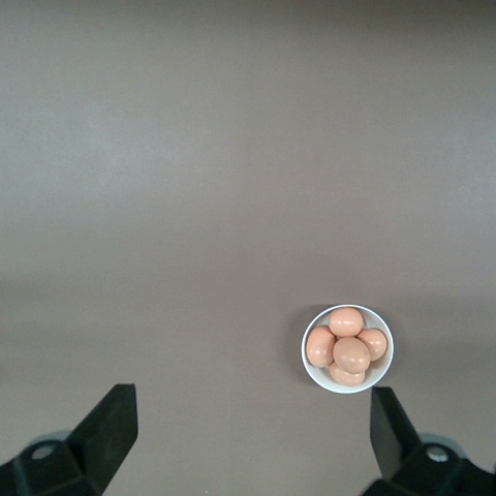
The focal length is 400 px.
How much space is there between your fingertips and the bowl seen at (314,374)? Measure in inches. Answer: 14.8 in
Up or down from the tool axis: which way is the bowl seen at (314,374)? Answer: down
